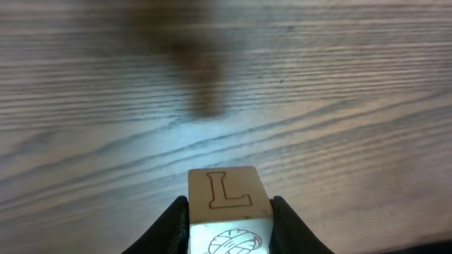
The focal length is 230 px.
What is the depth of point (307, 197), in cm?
19.4
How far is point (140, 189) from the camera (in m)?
0.161
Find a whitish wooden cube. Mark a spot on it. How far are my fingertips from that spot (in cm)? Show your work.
Where the fingertips would meet: pixel (224, 208), depth: about 9.5 cm
Whitish wooden cube: pixel (231, 212), depth: about 8.2 cm
Ahead = object depth - fingertip depth = 8.2 - 9.5 = -1.3 cm
Right of the fingertips: about 0.3 cm
Down from the fingertips: about -0.4 cm
Distance = sqrt(ahead^2 + right^2 + down^2) = sqrt((-1.3)^2 + 0.3^2 + (-0.4)^2) = 1.4 cm
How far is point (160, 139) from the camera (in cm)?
14.2
